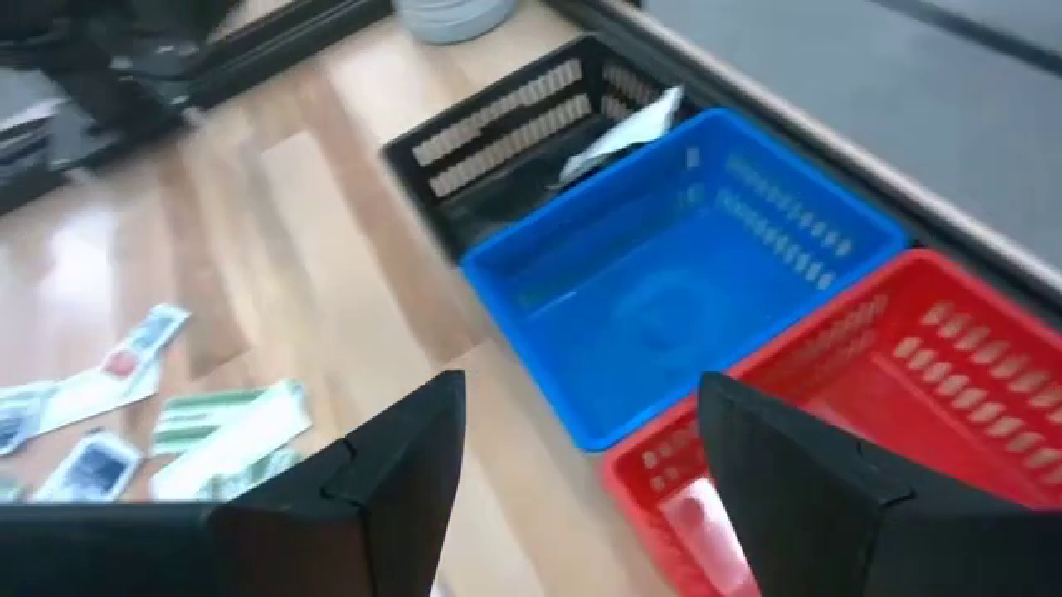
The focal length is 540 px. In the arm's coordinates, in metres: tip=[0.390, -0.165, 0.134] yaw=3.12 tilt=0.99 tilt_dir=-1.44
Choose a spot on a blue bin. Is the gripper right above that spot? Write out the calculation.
Blue bin: at (672, 262)
Spot straight below the gripper: (621, 500)
Gap right in the picture ≈ 0.035 m
Gap up in the picture ≈ 0.135 m
Picture right, in the arm's axes = (cos(yaw), sin(yaw)) = (cos(3.12), sin(3.12)) = (-1.000, 0.022)
Picture up, in the arm's axes = (-sin(yaw), cos(yaw)) = (-0.022, -1.000)
Move = gap right × picture right + gap up × picture up = 0.035 × (-1.000, 0.022) + 0.135 × (-0.022, -1.000) = (-0.038, -0.134) m
Goal = tip + move = (0.390, -0.165) + (-0.038, -0.134) = (0.352, -0.299) m
Length of the move = √((-0.038)² + (-0.134)²) = 0.139 m
Lined up (within 0.02 m)? 0.139 ≥ 0.02, so no
